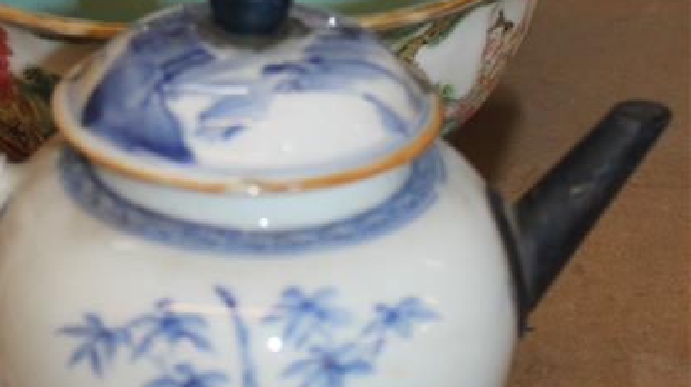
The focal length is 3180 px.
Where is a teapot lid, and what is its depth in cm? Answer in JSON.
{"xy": [245, 89], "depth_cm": 70.1}
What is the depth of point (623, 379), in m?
0.85
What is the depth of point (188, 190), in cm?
69.7
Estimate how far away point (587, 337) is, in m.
0.87
